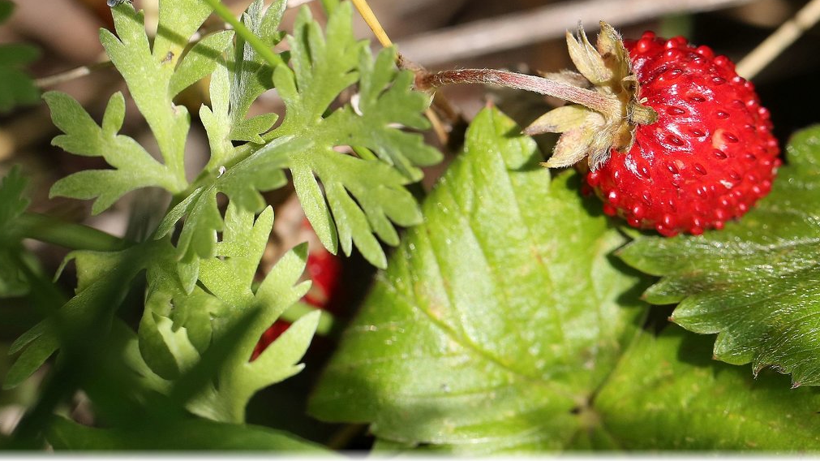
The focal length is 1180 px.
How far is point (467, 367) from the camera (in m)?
0.08
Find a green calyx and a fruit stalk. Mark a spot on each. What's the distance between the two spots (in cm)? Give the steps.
Green calyx: pixel (588, 117), depth ~ 7.4 cm
Fruit stalk: pixel (517, 84), depth ~ 7.1 cm
Difference in the image plane ~ 0.5 cm
Depth difference = 7.4 - 7.1 = 0.3 cm
Total distance = sqrt(difference in the image plane**2 + depth difference**2) = sqrt(0.5**2 + 0.3**2) = 0.6 cm
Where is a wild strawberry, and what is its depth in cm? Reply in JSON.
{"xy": [653, 128], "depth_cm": 7.4}
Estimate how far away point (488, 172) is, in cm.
8.0
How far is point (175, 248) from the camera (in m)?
0.07
